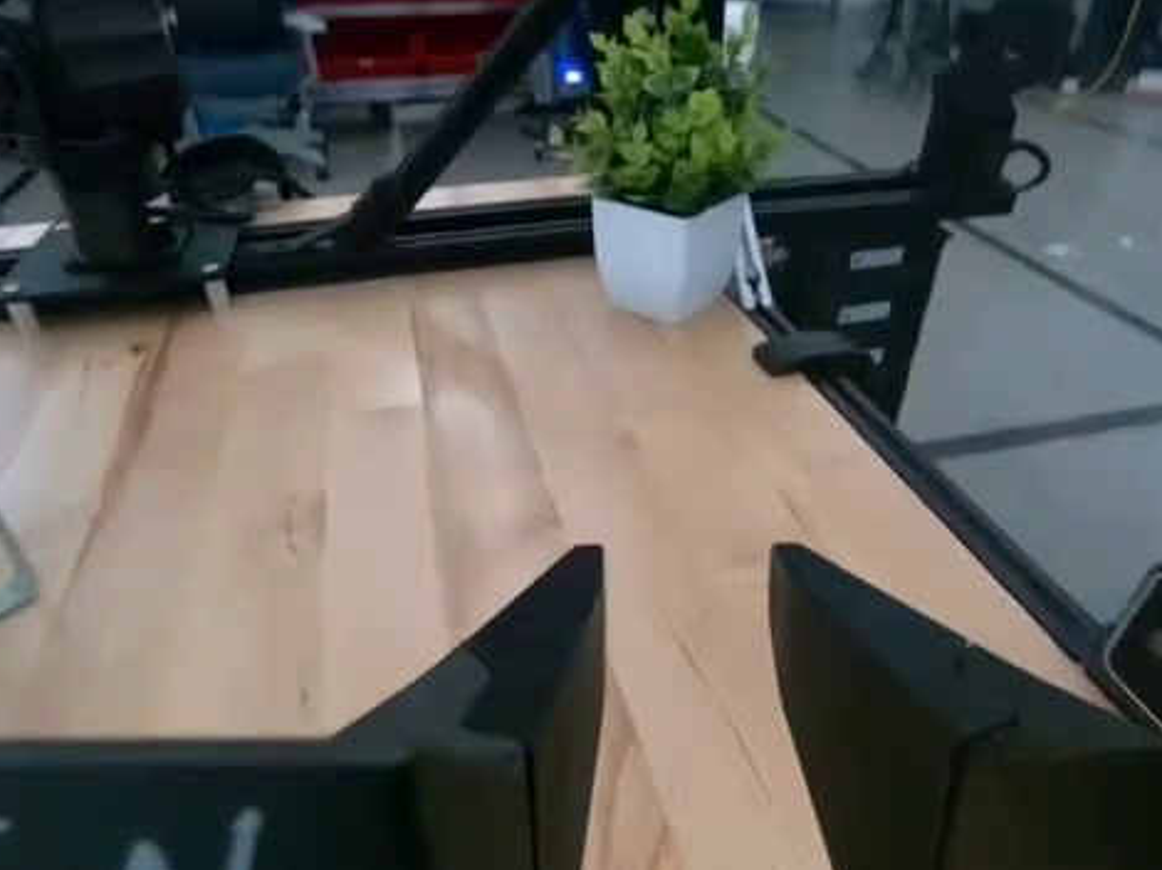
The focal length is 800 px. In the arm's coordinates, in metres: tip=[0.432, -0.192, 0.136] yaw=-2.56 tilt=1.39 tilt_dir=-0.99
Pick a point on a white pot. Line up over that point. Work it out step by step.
White pot: pixel (668, 250)
Spot straight below the gripper: below the image
Offset right in the image ≈ 0.017 m
Offset up in the image ≈ 0.346 m
Image right, in the arm's axes = (cos(yaw), sin(yaw)) = (cos(-2.56), sin(-2.56)) = (-0.836, -0.549)
Image up, in the arm's axes = (-sin(yaw), cos(yaw)) = (0.549, -0.836)
Move = offset right × image right + offset up × image up = 0.017 × (-0.836, -0.549) + 0.346 × (0.549, -0.836) = (0.176, -0.299) m
Goal = tip + move = (0.432, -0.192) + (0.176, -0.299) = (0.608, -0.491) m
Length of the move = √(0.176² + (-0.299)²) = 0.347 m
Lined up already (within 0.02 m)? 0.347 ≥ 0.02, so no
